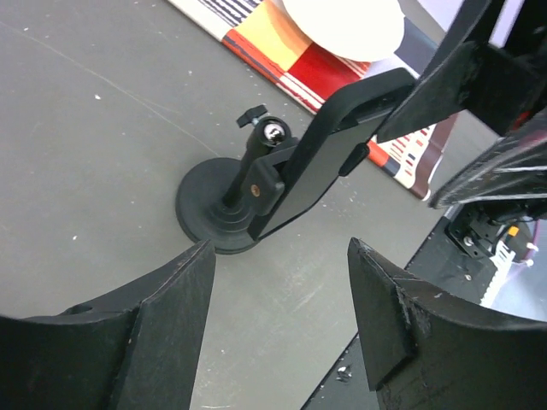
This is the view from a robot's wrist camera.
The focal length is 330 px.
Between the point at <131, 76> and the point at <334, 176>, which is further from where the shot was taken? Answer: The point at <131, 76>.
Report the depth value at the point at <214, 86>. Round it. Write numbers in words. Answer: Forty-three centimetres.
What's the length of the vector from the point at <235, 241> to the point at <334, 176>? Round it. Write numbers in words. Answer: Fifteen centimetres.
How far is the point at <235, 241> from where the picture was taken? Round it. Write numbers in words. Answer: Thirty-six centimetres.
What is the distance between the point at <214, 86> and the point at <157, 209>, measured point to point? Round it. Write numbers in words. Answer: Eighteen centimetres.
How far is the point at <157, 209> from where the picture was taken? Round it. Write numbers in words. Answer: Thirty-six centimetres.
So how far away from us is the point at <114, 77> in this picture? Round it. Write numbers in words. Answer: Thirty-nine centimetres.
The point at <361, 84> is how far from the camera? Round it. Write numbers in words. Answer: Sixteen centimetres.
